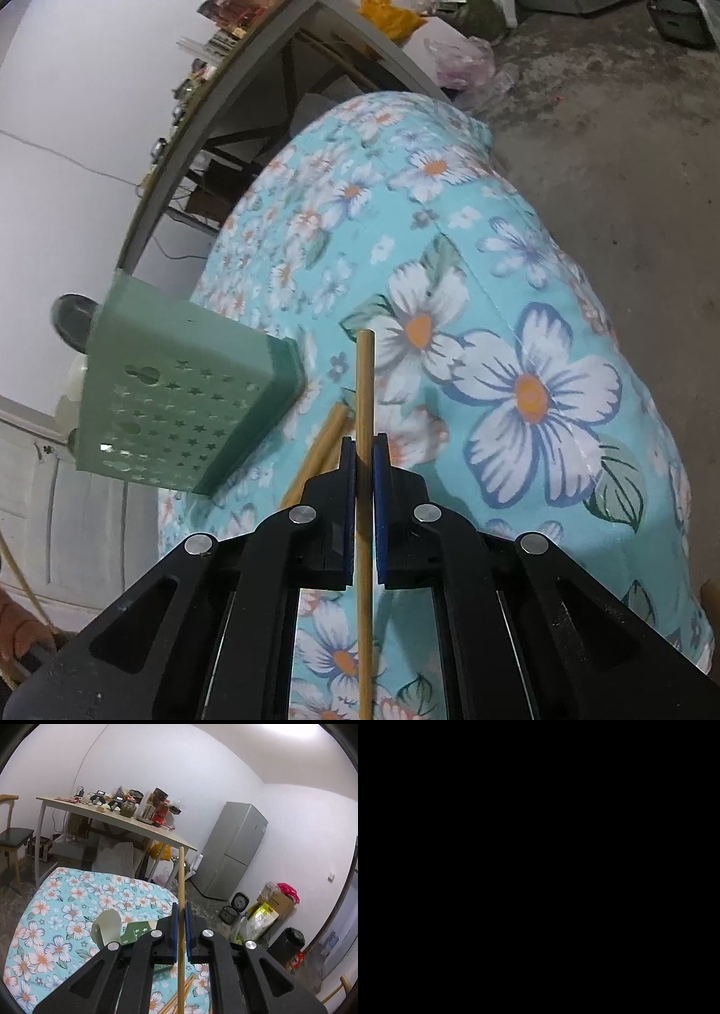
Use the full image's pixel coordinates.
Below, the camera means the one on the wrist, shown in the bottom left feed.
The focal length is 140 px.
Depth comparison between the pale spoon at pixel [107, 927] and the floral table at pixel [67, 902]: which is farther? The floral table, by depth.
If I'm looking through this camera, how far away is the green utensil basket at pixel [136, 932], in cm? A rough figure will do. Estimated at 23 cm.
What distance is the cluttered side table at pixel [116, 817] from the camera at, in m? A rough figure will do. The camera is 0.73 m from the cluttered side table at pixel [116, 817].
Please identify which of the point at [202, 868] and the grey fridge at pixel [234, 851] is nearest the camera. Going with the grey fridge at pixel [234, 851].
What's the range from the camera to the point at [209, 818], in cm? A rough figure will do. 222 cm from the camera.
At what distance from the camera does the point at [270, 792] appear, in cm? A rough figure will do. That's 197 cm.
